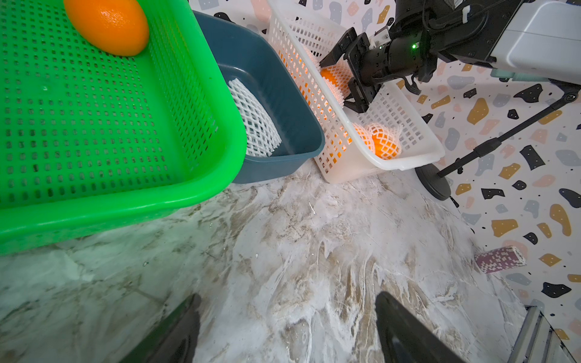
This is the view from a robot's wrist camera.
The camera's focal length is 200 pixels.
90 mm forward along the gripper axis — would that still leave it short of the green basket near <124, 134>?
Yes
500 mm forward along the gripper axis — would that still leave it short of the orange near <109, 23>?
No
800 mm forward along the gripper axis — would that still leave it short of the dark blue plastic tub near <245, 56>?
No
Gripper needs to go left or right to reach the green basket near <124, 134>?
left
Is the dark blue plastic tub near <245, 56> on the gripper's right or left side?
left
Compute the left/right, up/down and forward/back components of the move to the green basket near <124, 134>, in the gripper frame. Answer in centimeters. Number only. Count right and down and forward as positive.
[-17.2, -3.9, 15.4]
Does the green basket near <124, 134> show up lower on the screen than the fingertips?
No
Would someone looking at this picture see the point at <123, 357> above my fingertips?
No
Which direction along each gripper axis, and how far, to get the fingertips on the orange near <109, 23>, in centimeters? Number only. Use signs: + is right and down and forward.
[-19.4, -13.9, 21.4]
